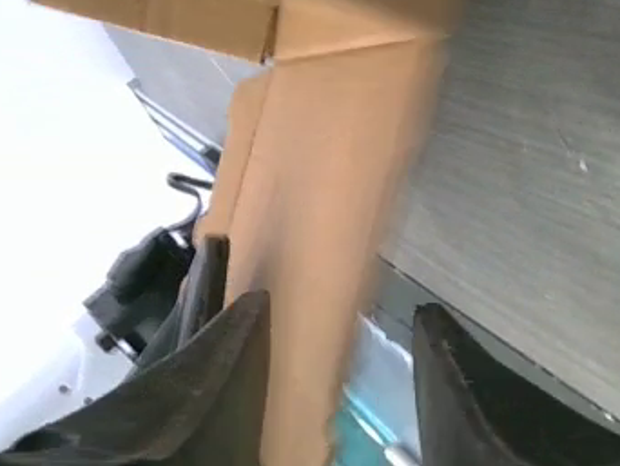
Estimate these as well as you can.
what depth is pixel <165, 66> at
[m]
It's 0.54 metres away.

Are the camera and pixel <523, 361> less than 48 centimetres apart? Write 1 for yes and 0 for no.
1

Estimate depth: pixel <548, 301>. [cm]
I'd say 24 centimetres.

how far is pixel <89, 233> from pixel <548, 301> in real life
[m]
I get 0.66 metres.

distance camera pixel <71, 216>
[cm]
79 centimetres.

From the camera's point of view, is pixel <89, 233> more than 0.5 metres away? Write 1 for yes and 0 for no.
1

